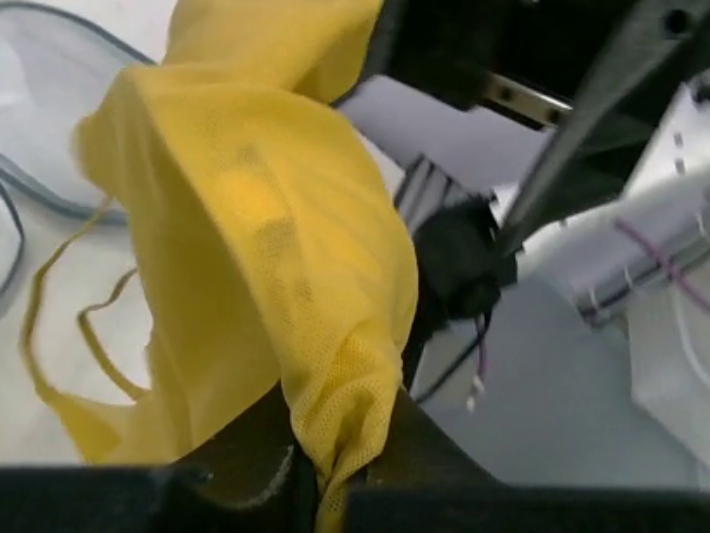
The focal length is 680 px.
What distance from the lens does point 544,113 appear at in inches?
9.70

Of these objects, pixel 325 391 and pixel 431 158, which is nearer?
pixel 325 391

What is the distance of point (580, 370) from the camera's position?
806mm

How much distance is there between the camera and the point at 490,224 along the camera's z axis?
0.540 m

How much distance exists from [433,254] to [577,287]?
0.407 m

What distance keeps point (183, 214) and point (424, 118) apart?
74.8 cm

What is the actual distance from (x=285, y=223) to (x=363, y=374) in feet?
0.082

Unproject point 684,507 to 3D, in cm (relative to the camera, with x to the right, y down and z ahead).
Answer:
(1.6, 1.1, 3.2)

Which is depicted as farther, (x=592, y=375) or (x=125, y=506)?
(x=592, y=375)

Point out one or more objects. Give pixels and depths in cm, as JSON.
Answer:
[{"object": "bra", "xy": [259, 247], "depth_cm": 9.8}, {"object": "laundry bag", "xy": [9, 72], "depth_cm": 46.6}]

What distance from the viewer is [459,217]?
1.796 feet

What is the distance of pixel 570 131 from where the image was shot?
0.184 meters

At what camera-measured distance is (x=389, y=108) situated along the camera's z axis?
0.837 m

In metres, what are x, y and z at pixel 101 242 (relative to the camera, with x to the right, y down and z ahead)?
(-0.185, -0.018, 0.502)

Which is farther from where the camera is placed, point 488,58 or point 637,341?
point 637,341

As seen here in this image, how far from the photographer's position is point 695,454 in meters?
0.845

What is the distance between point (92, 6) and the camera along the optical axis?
644mm

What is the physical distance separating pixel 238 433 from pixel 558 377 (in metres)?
0.728
